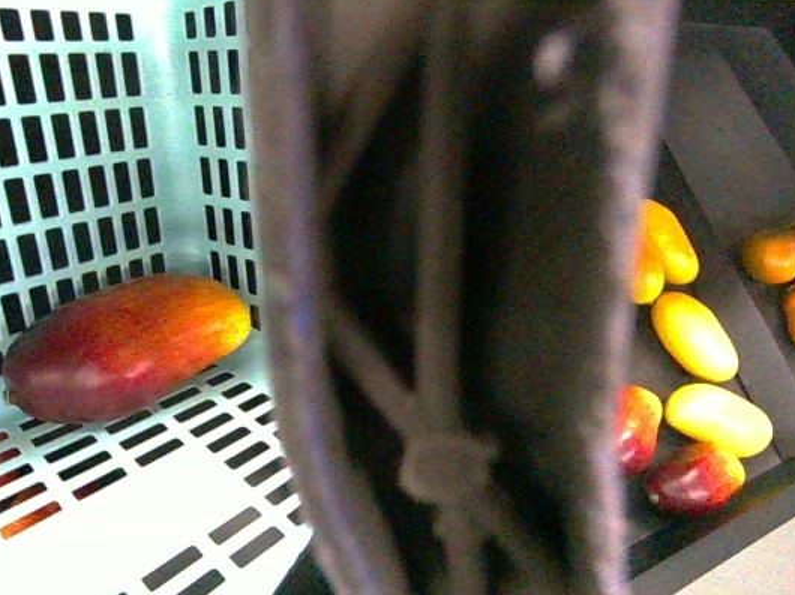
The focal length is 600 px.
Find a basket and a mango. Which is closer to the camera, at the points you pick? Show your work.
Basket: at (57, 129), depth ≈ 27.8 cm
Mango: at (704, 411), depth ≈ 61.7 cm
Comparison: 27.8 < 61.7
Closer: basket
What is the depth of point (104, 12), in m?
0.278
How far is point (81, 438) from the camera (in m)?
0.266
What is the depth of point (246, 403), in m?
0.286
